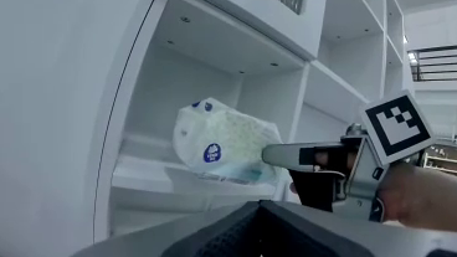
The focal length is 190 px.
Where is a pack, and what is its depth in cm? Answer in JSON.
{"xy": [221, 144], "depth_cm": 21.3}
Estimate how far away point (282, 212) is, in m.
0.09
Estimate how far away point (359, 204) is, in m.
0.16
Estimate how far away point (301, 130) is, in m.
0.70
